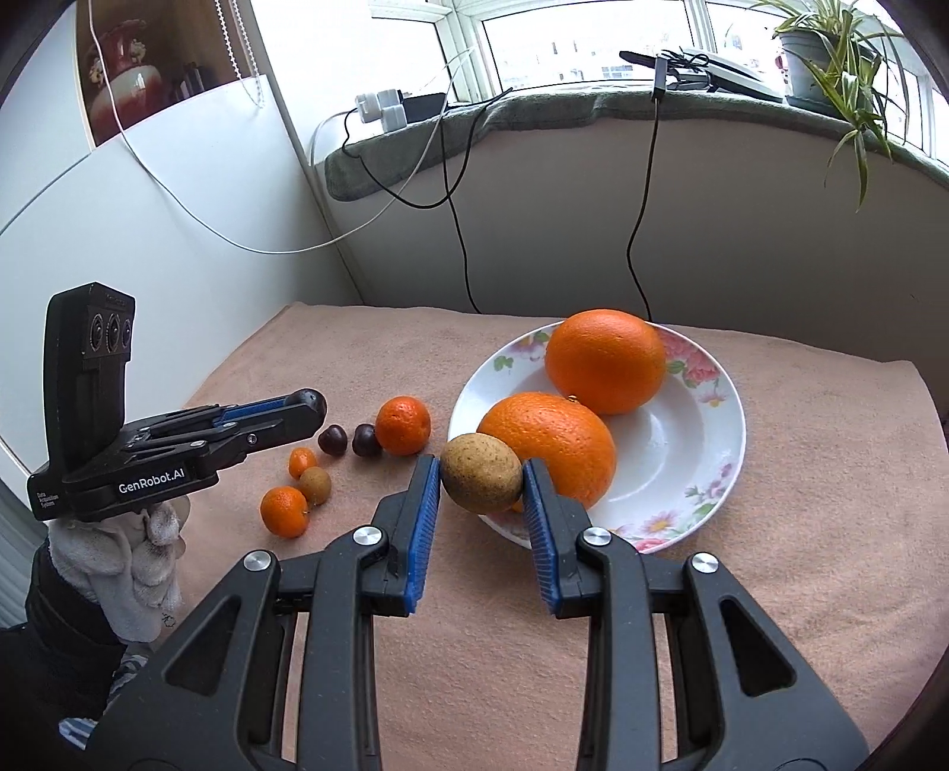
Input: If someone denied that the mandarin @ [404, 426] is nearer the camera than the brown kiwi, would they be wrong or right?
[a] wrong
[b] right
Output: [b]
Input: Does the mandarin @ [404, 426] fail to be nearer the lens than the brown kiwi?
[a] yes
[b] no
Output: [a]
